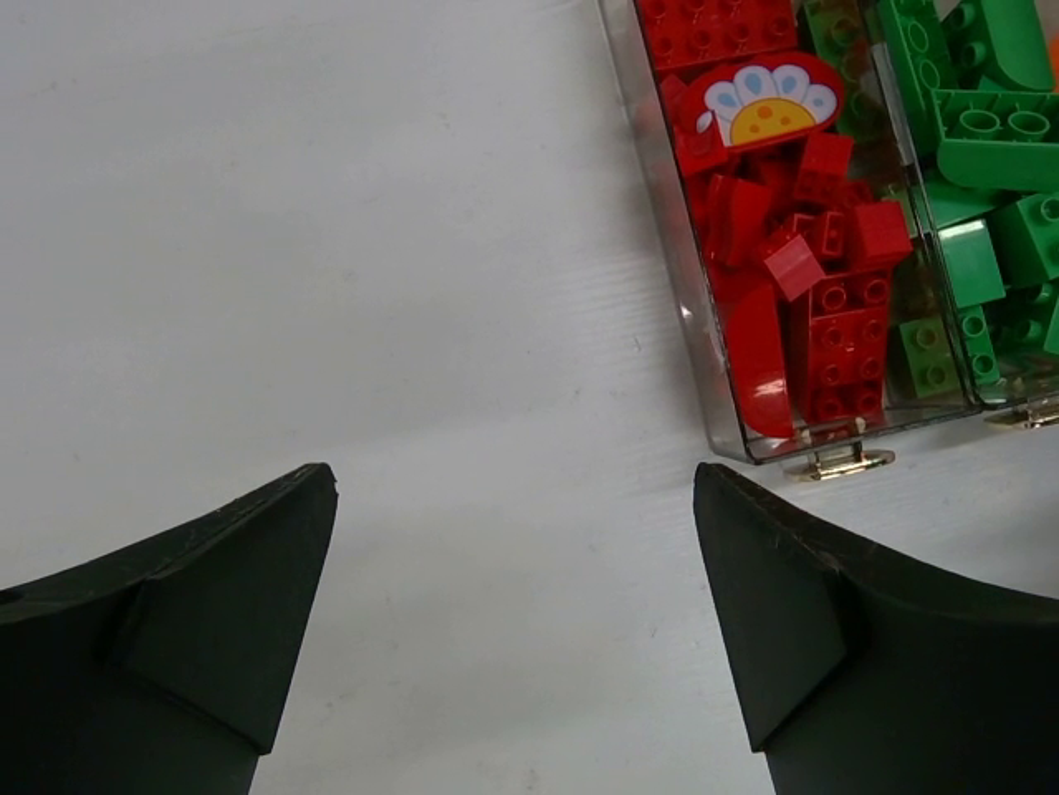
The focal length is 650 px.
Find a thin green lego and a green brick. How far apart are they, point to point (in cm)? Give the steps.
Thin green lego: at (998, 45), depth ≈ 24.7 cm
Green brick: at (972, 265), depth ≈ 24.6 cm
Offset across the image ≈ 8.5 cm
Depth offset = 24.7 - 24.6 = 0.1 cm
Total distance = sqrt(offset across the image^2 + depth offset^2) = sqrt(8.5^2 + 0.1^2) = 8.5 cm
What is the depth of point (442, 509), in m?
0.29
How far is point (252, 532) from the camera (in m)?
0.11
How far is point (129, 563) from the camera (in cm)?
8.9
